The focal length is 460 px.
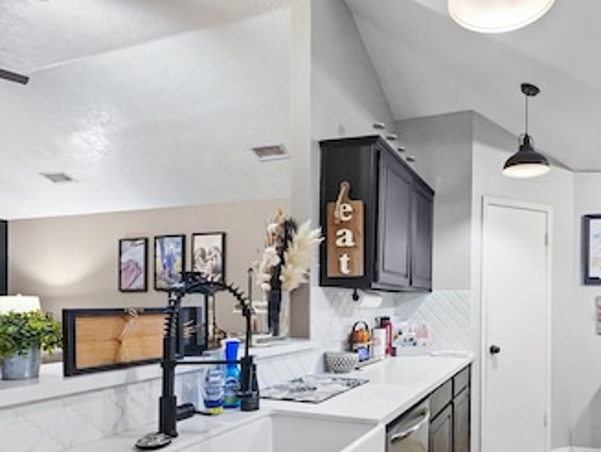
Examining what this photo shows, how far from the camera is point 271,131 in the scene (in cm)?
456

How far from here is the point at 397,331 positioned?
137 inches

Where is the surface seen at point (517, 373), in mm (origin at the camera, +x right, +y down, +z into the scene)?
(1762, 1196, 3340)

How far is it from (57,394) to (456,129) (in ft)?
10.8

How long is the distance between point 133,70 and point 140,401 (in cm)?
335

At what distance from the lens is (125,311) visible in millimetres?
1508

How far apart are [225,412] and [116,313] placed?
1.62ft

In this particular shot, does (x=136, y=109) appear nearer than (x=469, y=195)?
No

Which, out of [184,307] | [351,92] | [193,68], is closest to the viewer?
[184,307]

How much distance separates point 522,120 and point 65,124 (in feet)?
13.6

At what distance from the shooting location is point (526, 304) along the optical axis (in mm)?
3469

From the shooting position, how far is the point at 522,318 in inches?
135

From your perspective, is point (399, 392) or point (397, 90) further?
point (397, 90)

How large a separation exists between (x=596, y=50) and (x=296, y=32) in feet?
5.25

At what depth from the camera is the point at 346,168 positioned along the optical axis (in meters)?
2.65

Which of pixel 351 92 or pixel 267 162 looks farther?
pixel 267 162

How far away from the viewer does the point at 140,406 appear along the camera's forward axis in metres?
1.48

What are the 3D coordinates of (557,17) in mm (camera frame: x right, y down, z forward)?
(1266, -1010, 2217)

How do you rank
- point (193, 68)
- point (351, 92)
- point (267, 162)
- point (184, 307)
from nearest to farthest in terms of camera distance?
1. point (184, 307)
2. point (351, 92)
3. point (193, 68)
4. point (267, 162)

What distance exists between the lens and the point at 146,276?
632cm

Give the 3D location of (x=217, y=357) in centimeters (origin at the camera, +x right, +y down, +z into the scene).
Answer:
(-28, 49, 172)

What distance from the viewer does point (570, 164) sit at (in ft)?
12.0

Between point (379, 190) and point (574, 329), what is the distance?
2.38m
